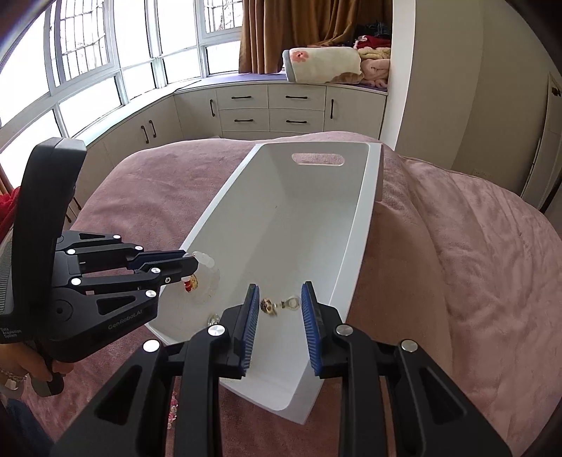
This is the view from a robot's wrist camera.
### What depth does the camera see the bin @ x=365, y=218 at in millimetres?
171

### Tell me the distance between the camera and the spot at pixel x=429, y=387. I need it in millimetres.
45

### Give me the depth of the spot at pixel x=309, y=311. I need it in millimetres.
95

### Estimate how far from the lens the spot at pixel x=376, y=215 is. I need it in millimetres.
287

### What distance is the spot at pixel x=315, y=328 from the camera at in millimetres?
80

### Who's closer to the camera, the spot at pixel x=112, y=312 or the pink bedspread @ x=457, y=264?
spot at pixel x=112, y=312

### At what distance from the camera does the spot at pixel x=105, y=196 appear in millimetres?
415

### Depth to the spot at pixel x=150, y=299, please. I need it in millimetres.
107

